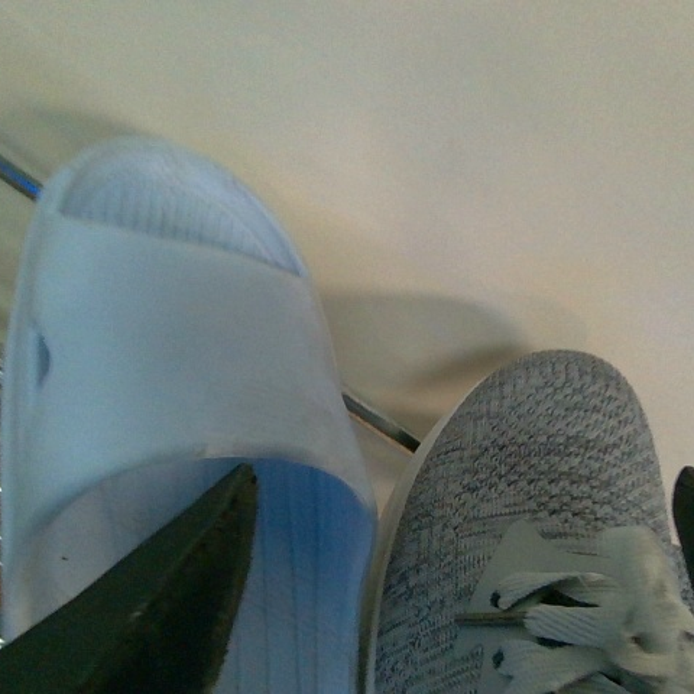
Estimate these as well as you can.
Q1. by how far is the grey sneaker near column 547, row 490 above or below the gripper axis in the wrist cam image
A. 0.042 meters down B. 0.042 meters up
A1. A

Q2. To grab the grey sneaker near column 547, row 490, do I steer left or right?
A. left B. right
A2. B

Q3. How much reach is still needed along the approach axis to get level with the grey sneaker near column 547, row 490?
A. 0.012 meters B. 0.043 meters C. 0.080 meters D. 0.023 meters
A3. B

